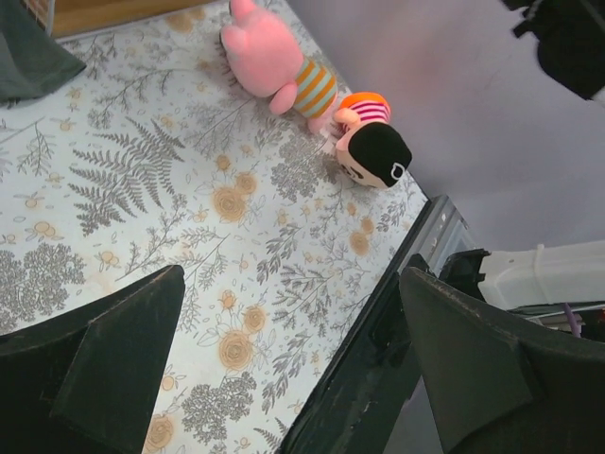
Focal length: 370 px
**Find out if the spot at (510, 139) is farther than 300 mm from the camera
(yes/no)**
yes

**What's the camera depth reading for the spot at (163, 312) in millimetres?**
Roughly 128 mm from the viewpoint.

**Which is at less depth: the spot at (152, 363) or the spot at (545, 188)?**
the spot at (152, 363)

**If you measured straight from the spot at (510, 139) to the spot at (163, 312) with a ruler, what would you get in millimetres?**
It's about 685 mm.

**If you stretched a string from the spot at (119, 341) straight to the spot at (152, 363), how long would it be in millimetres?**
Approximately 26 mm.

